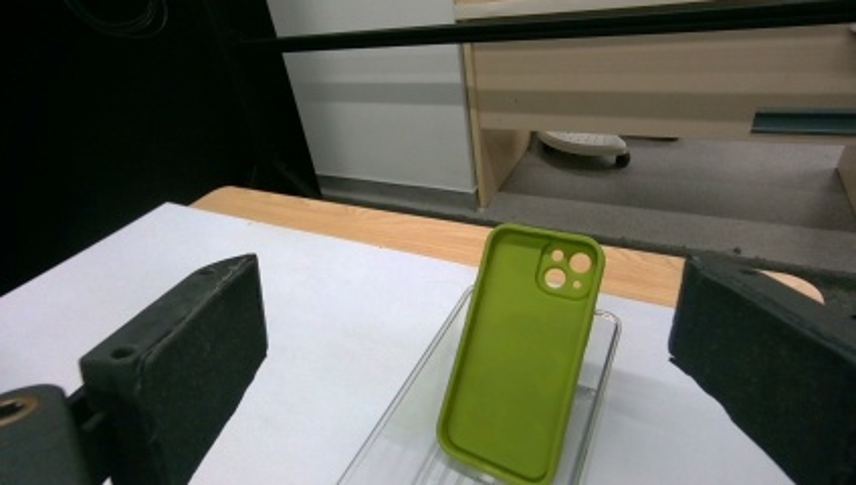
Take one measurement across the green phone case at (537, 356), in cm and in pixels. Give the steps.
True size ~ 7.5 cm
Edge pixels: (462, 339), (580, 367)
Size in pixels = sqrt((580 - 462)**2 + (367 - 339)**2) = 121 px
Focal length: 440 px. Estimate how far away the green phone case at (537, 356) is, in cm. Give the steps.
Depth = focal length * true size / size in pixels = 440 * 7.5 / 121 = 27.3 cm
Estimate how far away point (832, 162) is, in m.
1.64
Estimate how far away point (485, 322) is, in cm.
28.9
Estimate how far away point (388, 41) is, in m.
1.14
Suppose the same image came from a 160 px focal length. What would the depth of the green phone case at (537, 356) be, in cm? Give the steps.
Depth = focal length * true size / size in pixels = 160 * 7.5 / 121 = 9.9 cm
